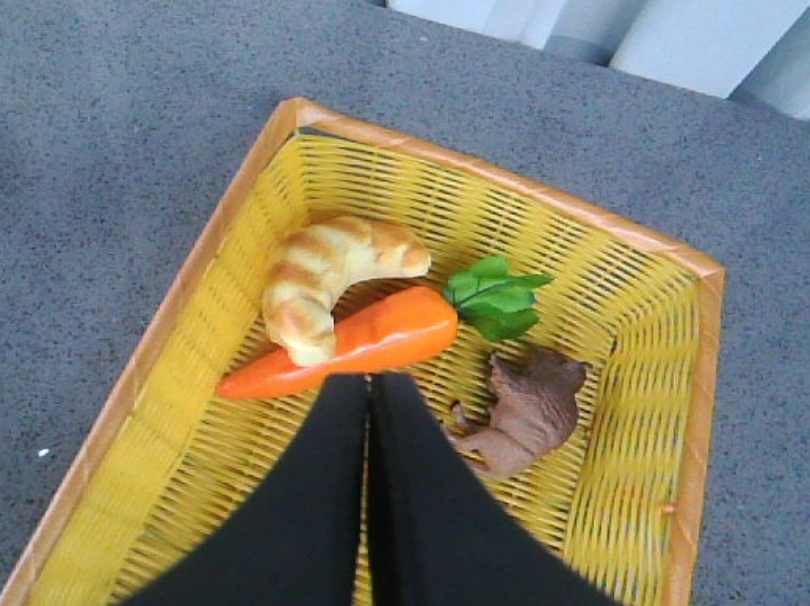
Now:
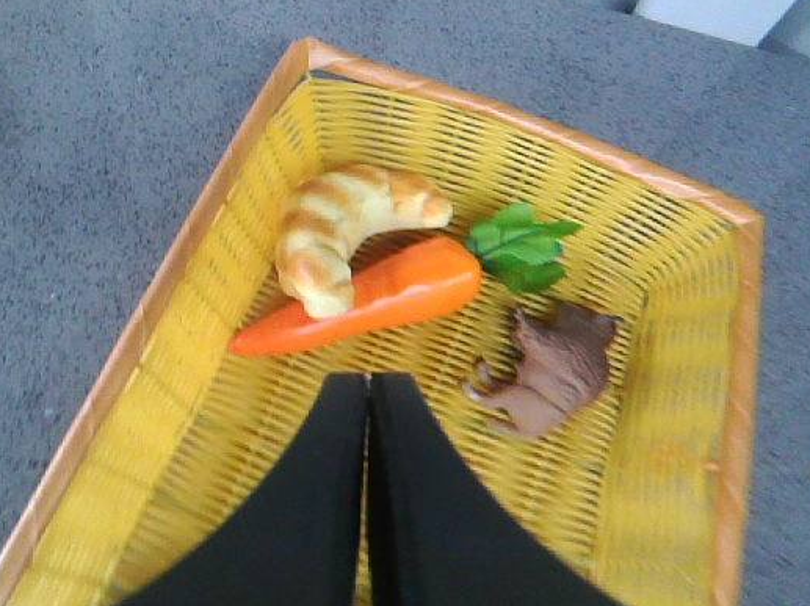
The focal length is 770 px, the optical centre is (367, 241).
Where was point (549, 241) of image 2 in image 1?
[523, 291]
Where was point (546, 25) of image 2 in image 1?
[524, 77]
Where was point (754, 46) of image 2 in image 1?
[724, 98]
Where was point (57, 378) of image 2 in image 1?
[53, 419]
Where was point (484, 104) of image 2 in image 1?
[463, 160]
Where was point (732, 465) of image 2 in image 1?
[686, 508]
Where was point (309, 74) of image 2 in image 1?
[297, 131]
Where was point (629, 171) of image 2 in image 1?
[599, 225]
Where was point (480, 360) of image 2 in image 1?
[456, 403]
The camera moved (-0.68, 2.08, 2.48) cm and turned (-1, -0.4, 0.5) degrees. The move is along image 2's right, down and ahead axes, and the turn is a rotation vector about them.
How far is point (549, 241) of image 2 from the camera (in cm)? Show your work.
Same point in image 1: (523, 291)
Lens distortion: small
Corrected for the turn = (523, 291) rotated by (1, 0.4, -0.5) degrees = (529, 276)
Shift in y = 276 - 241 = 35 px
Pixels from centre = 276 - 241 = 35 px
Depth = (focal length · move down - pixels from centre · move ahead) / shift = (770 · 2.08 - 35 · 2.48) / 35 = (1601.6 - 86.8) / 35 = 1514.8 / 35 = 43.3 cm
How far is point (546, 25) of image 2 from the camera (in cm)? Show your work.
Same point in image 1: (524, 77)
Lens distortion: small
Corrected for the turn = (524, 77) rotated by (1, 0.4, -0.5) degrees = (529, 61)
Shift in y = 61 - 25 = 36 px
Pixels from centre = 61 - 241 = -180 px
Depth = (focal length · move down - pixels from centre · move ahead) / shift = (770 · 2.08 - (-180) · 2.48) / 36 = (1601.6 - (-446.4)) / 36 = 2048 / 36 = 56.9 cm
